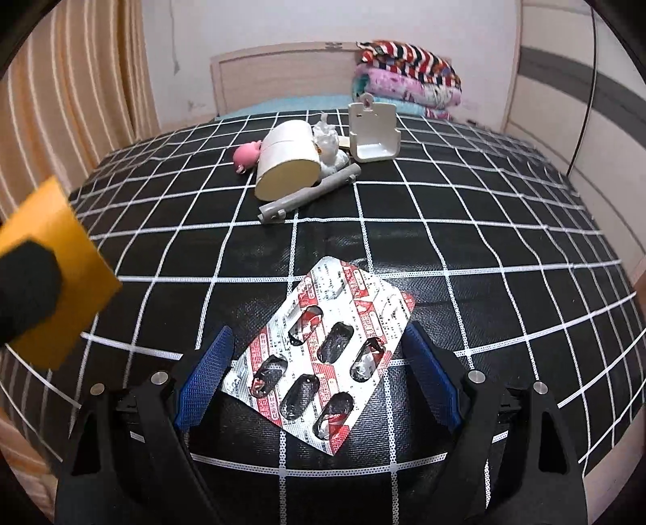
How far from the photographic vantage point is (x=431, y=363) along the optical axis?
0.082 meters

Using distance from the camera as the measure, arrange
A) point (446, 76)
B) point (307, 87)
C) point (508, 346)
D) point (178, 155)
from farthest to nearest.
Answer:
point (307, 87), point (446, 76), point (178, 155), point (508, 346)

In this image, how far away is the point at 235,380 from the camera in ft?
0.342

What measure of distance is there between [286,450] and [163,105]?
91.99 inches

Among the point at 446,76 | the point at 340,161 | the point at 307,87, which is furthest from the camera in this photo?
the point at 307,87

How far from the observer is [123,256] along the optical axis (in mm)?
157

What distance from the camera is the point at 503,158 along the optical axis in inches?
10.49

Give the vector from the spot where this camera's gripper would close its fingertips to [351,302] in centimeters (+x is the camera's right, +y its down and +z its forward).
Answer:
(1.4, -1.6, 0.2)

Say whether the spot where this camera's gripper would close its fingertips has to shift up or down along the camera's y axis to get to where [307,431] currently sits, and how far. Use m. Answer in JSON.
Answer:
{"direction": "down", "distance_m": 0.036}

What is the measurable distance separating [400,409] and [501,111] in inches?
96.22

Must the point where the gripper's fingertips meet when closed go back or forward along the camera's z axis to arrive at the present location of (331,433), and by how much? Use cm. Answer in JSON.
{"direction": "back", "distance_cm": 4.0}

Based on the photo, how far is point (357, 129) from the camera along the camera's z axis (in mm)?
216

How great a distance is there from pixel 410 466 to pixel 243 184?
23.6 cm

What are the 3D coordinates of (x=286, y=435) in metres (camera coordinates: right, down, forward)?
(-0.015, 0.074, 0.089)

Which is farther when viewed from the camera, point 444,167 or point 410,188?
point 444,167

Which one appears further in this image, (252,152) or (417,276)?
(252,152)

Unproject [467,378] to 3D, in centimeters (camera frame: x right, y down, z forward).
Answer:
(4.9, 3.9, 6.7)

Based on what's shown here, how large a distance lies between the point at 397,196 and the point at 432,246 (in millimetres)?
59

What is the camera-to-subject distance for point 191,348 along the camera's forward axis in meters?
0.114

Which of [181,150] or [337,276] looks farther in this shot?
[181,150]

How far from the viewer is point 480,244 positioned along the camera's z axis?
0.517 ft

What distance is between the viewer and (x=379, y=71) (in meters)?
1.059

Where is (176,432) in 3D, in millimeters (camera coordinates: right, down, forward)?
(-41, 47, 48)

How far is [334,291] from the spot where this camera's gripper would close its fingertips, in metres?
0.023

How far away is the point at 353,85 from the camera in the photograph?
1.448m

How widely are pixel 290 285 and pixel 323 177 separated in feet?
0.316

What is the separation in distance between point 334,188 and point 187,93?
2090mm
